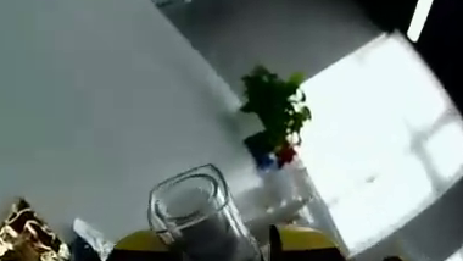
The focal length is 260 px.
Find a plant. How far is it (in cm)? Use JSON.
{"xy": [273, 99], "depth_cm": 104.7}
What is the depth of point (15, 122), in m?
0.185
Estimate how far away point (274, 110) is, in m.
1.030
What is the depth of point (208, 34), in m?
2.967
